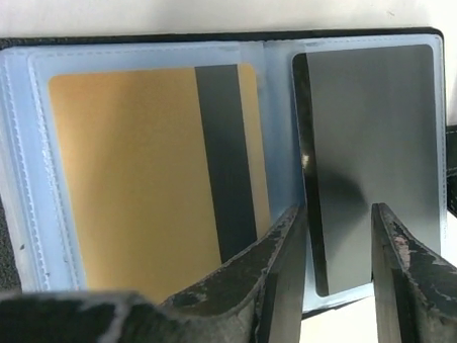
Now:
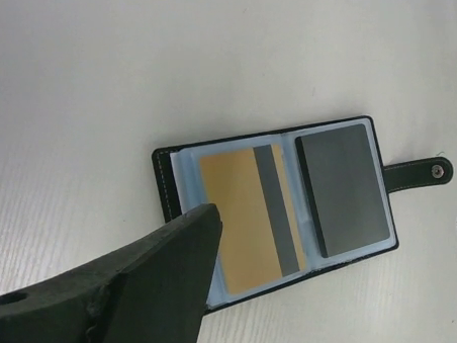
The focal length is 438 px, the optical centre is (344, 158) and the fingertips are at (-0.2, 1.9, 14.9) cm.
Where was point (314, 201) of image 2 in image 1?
[320, 191]
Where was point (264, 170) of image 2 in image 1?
[215, 115]
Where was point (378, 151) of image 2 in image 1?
[445, 96]
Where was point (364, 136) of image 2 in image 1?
[428, 70]
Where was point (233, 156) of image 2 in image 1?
[142, 80]
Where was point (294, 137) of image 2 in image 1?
[292, 52]
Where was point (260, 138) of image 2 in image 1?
[218, 46]
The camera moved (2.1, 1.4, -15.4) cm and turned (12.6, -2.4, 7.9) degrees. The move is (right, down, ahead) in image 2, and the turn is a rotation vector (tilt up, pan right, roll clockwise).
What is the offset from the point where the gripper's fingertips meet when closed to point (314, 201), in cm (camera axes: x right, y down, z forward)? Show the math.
Same point in image 1: (320, 191)
Lens distortion: small
Corrected for the turn = (320, 191) rotated by (-12.6, 2.4, -7.9) degrees = (350, 293)
Parallax in y = 293 − 201 = 92 px
Pixels from centre = 293 − 158 = 135 px
Depth = (focal length × move down − pixels from centre × move ahead) ÷ parallax = (438 × 1.4 − 135 × (-15.4)) ÷ 92 = (613.2 − (-2079)) ÷ 92 = 2692.2 ÷ 92 = 29.3 cm
Right of the camera = (x − centre x) × depth ÷ focal length = (314 − 344) × 29.3 ÷ 438 = -2.0 cm
Down from the camera = (y − centre y) × depth ÷ focal length = (201 − 158) × 29.3 ÷ 438 = 2.9 cm
From the fingertips = (right, down, depth) − fingertips = (-2.0, 2.9, 29.3) − (-0.2, 1.9, 14.9) = (-1.8, 1.0, 14.4) cm
Between the fingers? no
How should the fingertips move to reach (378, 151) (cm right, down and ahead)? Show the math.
Same point in image 1: (445, 96)
Lens distortion: small
Corrected for the turn = (445, 96) rotated by (-12.6, 2.4, -7.9) degrees = (461, 178)
Parallax in x = 461 − 378 = 83 px
Pixels from centre = 461 − 344 = 117 px
Depth = (focal length × move right − pixels from centre × move ahead) ÷ parallax = (438 × 2.1 − 117 × (-15.4)) ÷ 83 = (919.8 − (-1801.8)) ÷ 83 = 2721.6 ÷ 83 = 32.8 cm
Right of the camera = (x − centre x) × depth ÷ focal length = (378 − 344) × 32.8 ÷ 438 = 2.5 cm
Down from the camera = (y − centre y) × depth ÷ focal length = (151 − 158) × 32.8 ÷ 438 = -0.5 cm
From the fingertips = (right, down, depth) − fingertips = (2.5, -0.5, 32.8) − (-0.2, 1.9, 14.9) = (2.7, -2.4, 17.9) cm
Between the fingers? no
